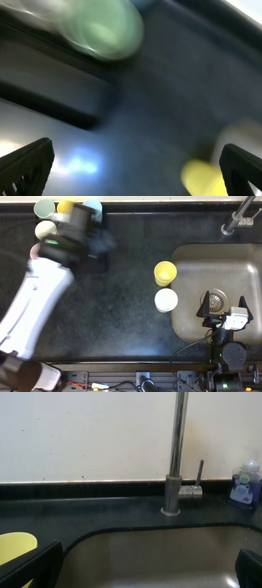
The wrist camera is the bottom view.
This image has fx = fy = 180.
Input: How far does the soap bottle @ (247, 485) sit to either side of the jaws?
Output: 9.6 in right.
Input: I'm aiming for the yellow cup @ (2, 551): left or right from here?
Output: Left, I think.
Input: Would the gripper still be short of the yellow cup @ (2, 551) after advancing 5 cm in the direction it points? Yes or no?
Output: yes
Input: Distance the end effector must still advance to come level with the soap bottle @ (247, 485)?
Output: Around 13.5 in forward.
